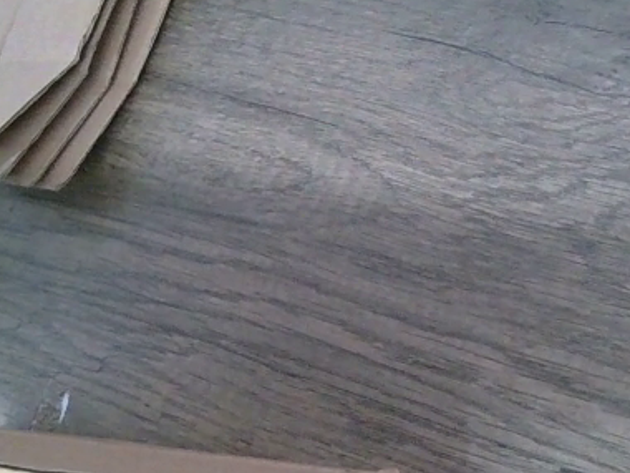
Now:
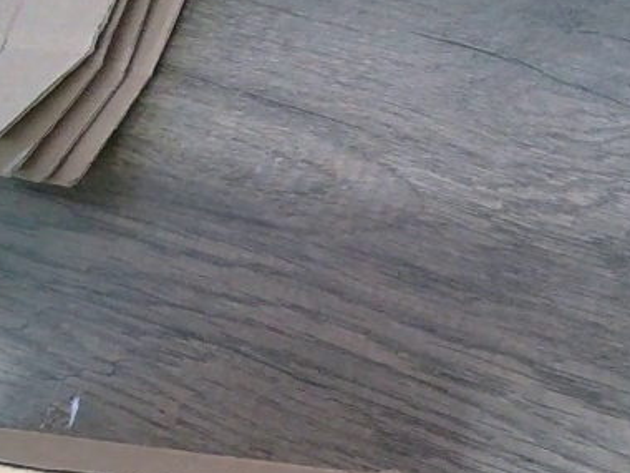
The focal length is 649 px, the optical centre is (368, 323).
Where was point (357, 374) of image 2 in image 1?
[333, 364]
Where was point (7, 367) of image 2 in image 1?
[2, 366]
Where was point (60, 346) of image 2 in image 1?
[51, 344]
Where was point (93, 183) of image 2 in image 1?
[82, 187]
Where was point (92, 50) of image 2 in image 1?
[77, 59]
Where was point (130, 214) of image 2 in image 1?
[117, 216]
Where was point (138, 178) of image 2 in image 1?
[125, 181]
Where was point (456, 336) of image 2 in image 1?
[429, 324]
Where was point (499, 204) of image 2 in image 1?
[470, 194]
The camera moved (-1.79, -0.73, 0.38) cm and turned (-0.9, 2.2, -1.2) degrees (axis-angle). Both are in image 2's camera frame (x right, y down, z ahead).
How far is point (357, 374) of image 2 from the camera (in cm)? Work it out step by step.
Match in image 1: (333, 364)
Lens distortion: small
Corrected for the turn = (333, 364) rotated by (0.9, -2.2, 1.2) degrees = (307, 353)
Disparity in x = 307 - 357 = -50 px
Pixels from centre = 307 - 368 = -61 px
Depth = (focal length * move right - pixels from centre * move ahead) / disparity = (649 * (-1.79) - (-61) * 0.38) / (-50) = (-1161.71 - (-23.18)) / (-50) = -1138.53 / (-50) = 22.8 cm
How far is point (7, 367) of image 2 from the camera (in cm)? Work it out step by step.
Match in image 1: (2, 366)
Lens distortion: small
Corrected for the turn = (2, 366) rotated by (0.9, -2.2, 1.2) degrees = (-32, 349)
Disparity in x = -32 - 7 = -39 px
Pixels from centre = -32 - 368 = -400 px
Depth = (focal length * move right - pixels from centre * move ahead) / disparity = (649 * (-1.79) - (-400) * 0.38) / (-39) = (-1161.71 - (-152)) / (-39) = -1009.71 / (-39) = 25.9 cm
